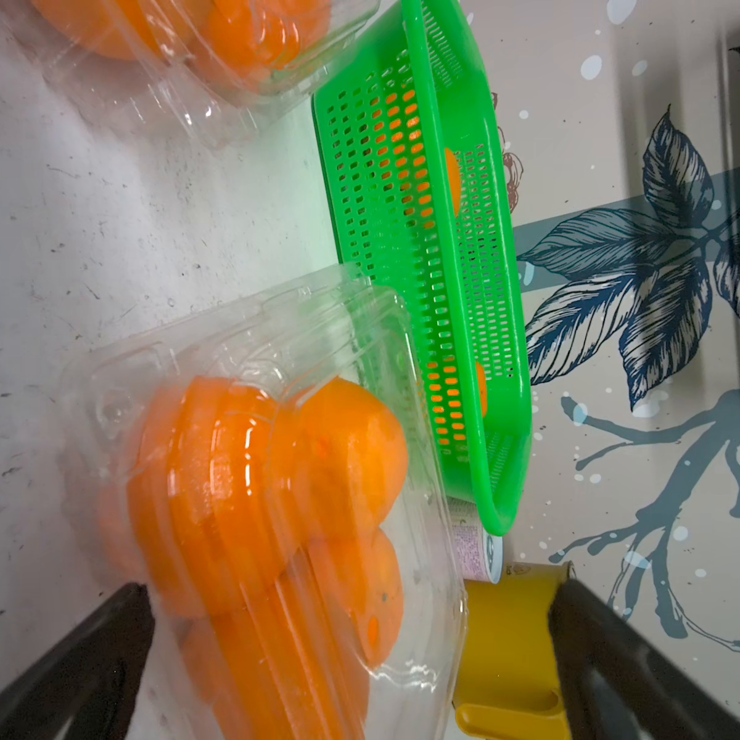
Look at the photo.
EE vertical move in image to aim at the green basket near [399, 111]: up
the green basket left-right offset from the fingertips (millimeters; positive means right): +27
fingertip plane to the green basket (millimeters): 237
